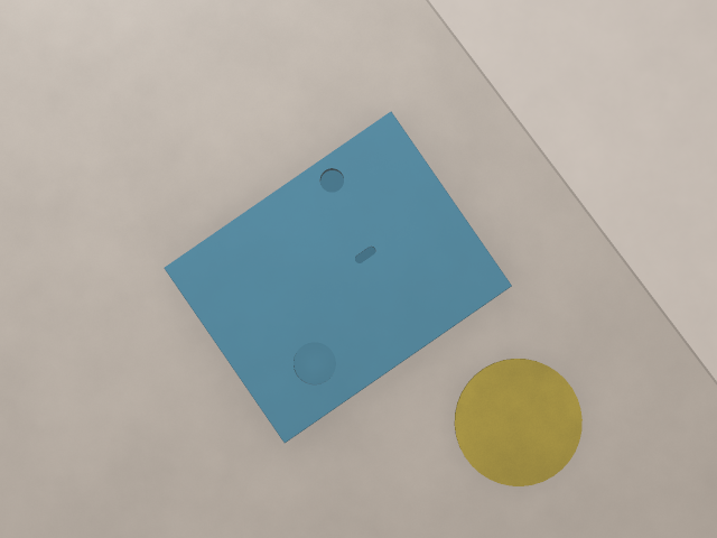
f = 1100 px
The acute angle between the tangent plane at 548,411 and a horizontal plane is 0 degrees.
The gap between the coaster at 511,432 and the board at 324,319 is 36 millimetres.
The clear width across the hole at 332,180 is 16 millimetres.
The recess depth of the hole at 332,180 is 12 millimetres.
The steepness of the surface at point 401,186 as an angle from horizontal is 0 degrees.
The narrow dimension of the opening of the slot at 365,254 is 6 millimetres.
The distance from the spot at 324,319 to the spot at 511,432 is 149 millimetres.
